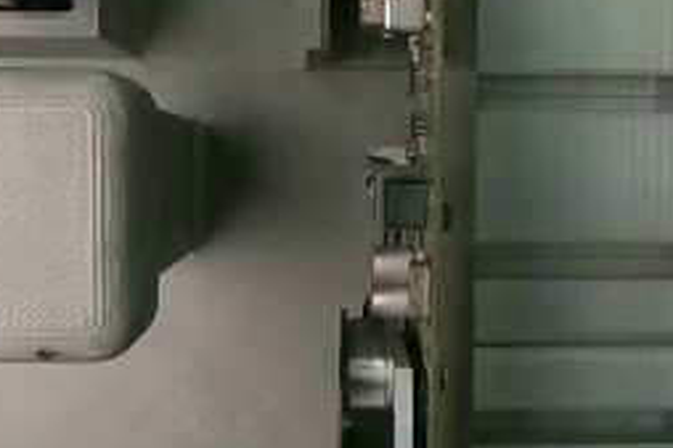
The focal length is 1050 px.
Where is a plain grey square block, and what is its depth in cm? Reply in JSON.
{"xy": [19, 197], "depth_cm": 9.9}
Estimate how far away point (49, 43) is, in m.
0.211
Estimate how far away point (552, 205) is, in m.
0.247
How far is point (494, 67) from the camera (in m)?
0.245
